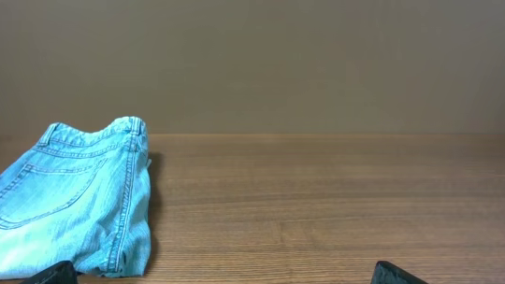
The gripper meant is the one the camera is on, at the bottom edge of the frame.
The gap between the jaw tips and the cloth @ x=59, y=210 is about 312mm.
